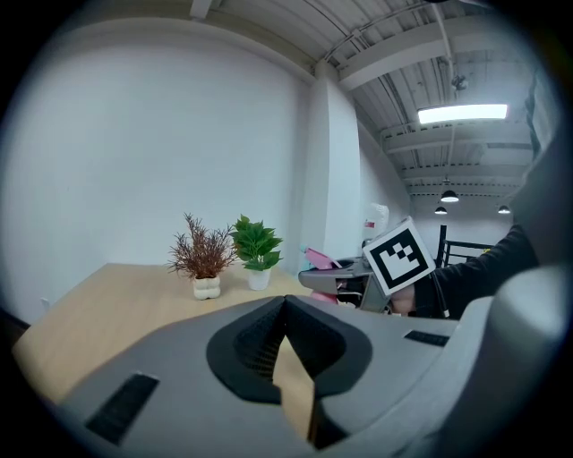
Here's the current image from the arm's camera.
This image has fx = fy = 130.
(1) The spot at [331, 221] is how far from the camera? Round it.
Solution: About 1.00 meters from the camera.
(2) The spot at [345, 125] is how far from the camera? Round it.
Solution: About 1.07 meters from the camera.
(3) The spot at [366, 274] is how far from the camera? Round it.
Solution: About 0.15 meters from the camera.
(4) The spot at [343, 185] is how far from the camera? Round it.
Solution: About 1.05 meters from the camera.
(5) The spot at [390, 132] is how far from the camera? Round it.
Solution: About 1.99 meters from the camera.
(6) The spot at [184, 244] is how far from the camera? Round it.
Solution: About 0.39 meters from the camera.
